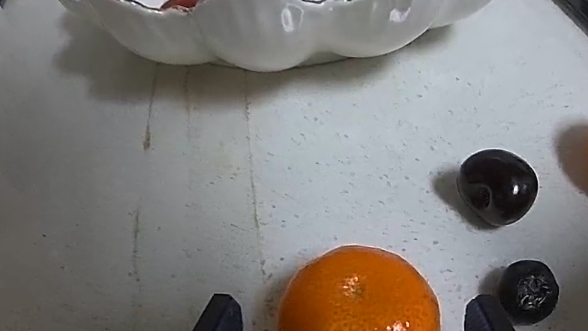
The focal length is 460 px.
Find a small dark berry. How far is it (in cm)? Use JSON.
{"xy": [529, 290], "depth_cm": 13.7}
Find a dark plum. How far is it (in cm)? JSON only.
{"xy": [497, 187], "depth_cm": 15.4}
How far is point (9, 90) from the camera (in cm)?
23.3
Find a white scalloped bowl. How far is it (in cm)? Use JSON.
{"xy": [283, 27], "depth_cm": 15.9}
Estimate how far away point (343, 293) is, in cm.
11.5
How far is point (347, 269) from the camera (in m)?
0.120
